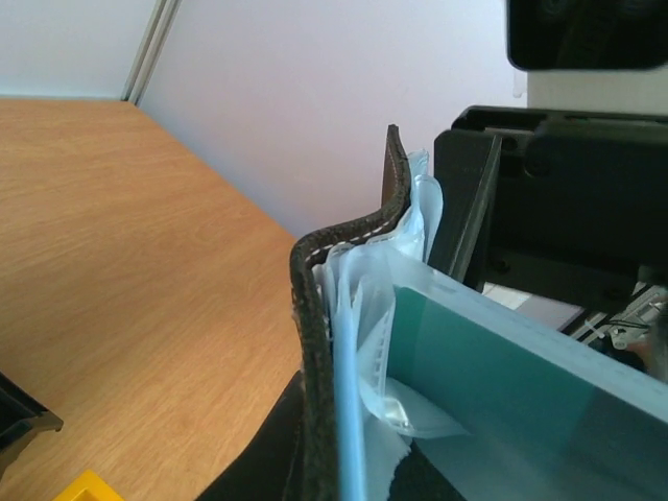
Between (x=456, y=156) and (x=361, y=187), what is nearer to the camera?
(x=456, y=156)

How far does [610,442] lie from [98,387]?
440mm

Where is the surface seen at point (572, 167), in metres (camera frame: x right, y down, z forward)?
(0.077, -0.025, 0.129)

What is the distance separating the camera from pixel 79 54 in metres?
0.736

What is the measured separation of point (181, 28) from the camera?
82.1cm

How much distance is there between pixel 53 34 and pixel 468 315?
0.856m

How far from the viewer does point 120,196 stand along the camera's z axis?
624 millimetres

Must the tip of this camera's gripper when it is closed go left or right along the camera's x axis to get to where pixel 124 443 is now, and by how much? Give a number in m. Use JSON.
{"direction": "left", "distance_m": 0.189}

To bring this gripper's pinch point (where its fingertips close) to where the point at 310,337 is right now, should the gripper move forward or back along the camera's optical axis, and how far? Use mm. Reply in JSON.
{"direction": "back", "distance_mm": 33}

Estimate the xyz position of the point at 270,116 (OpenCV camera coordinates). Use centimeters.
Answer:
(-11.9, -26.1, 81.2)

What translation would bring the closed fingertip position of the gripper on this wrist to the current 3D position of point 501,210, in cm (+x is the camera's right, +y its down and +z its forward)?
(6.4, -4.8, 5.8)

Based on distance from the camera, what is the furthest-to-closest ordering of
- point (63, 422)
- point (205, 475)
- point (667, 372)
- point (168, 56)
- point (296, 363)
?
point (168, 56), point (296, 363), point (205, 475), point (63, 422), point (667, 372)

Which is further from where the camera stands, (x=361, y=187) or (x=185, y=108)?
(x=185, y=108)

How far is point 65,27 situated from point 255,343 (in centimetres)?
62.2

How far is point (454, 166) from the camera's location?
13.1 centimetres

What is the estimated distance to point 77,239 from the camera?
514mm

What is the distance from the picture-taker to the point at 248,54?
2.599ft

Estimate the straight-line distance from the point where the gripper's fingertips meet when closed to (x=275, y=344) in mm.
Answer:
496

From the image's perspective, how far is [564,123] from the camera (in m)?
0.130

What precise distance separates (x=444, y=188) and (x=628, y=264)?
74 mm

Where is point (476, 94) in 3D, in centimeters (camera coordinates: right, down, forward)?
(24.6, -25.8, 68.5)

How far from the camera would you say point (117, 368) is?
419mm

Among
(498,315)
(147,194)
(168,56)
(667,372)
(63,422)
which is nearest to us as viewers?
(498,315)

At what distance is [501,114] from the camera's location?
15.0 cm

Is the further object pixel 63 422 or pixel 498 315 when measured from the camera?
pixel 63 422

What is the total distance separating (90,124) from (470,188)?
0.785 meters
